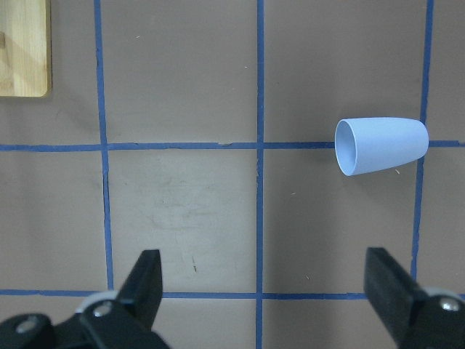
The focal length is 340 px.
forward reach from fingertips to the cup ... 28.6 cm
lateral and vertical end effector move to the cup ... 15.1 cm right, then 1.7 cm up
